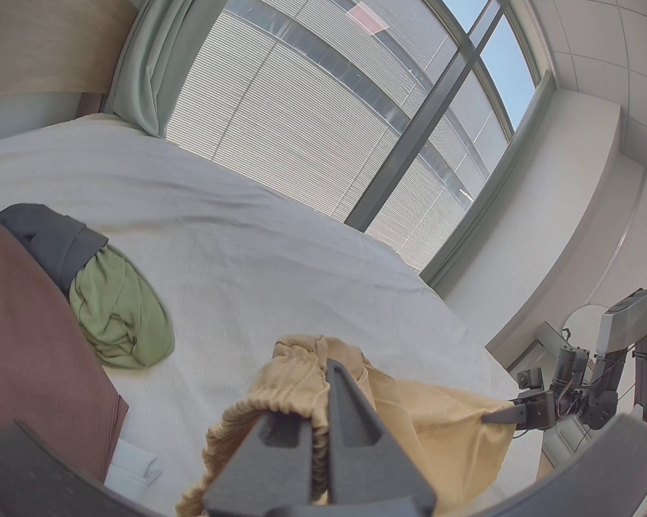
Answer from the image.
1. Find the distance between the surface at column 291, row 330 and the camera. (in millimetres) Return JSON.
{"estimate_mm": 344}
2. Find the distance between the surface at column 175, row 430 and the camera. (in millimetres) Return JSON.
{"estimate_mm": 141}
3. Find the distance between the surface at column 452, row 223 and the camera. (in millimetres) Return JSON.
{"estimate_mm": 1889}
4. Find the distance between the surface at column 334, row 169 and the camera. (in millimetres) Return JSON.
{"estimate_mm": 1321}
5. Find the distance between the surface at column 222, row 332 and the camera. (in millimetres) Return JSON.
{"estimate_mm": 265}
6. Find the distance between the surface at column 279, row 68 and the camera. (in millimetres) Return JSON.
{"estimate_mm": 857}
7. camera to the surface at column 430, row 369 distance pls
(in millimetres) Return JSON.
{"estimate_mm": 470}
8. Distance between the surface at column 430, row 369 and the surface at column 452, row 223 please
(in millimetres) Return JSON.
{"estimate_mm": 1814}
